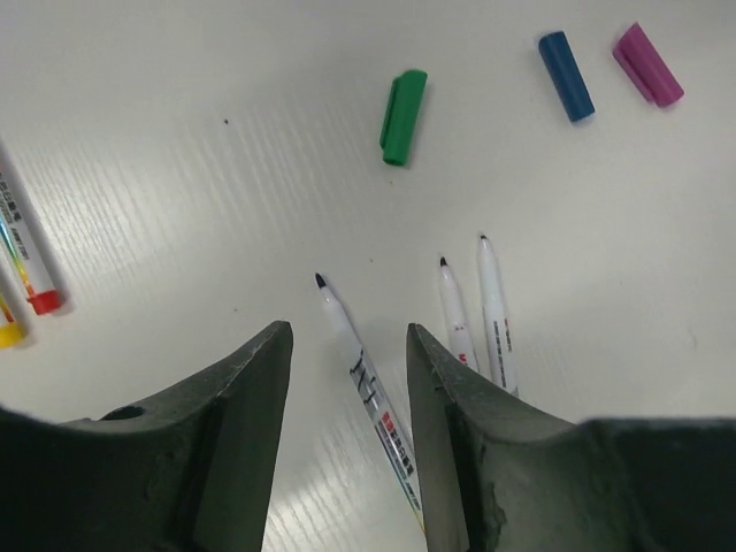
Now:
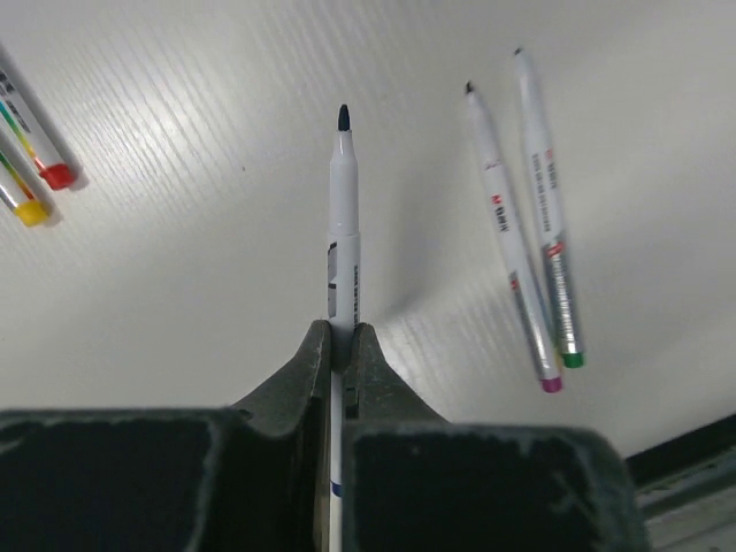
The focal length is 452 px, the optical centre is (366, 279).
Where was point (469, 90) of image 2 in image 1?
[443, 263]
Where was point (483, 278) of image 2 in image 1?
hidden
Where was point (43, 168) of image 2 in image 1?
[33, 293]
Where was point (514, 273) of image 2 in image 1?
hidden
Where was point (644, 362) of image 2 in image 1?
hidden
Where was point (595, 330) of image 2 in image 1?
hidden
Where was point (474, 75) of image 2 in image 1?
[446, 253]
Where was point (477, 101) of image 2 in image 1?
[449, 273]
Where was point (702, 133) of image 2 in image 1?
[621, 315]
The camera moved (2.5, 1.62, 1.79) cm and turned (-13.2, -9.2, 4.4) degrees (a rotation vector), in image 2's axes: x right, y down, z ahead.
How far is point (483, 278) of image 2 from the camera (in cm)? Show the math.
Match in image 1: hidden, so can't triangulate
Depth ≈ 19.0 cm
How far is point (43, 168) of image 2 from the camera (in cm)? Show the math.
Match in image 1: (33, 293)
Lens distortion: small
With the camera's turn undone = (33, 293) rotated by (13.2, 9.2, -4.4) degrees = (129, 212)
Disparity in x = 129 - 43 = 86 px
Pixels from centre = 129 - 366 = -237 px
Depth = (focal length × move right - pixels from centre × move ahead) / disparity = (452 × 2.5 - (-237) × 1.79) / 86 = (1130 - (-424.23)) / 86 = 1554.23 / 86 = 18.1 cm
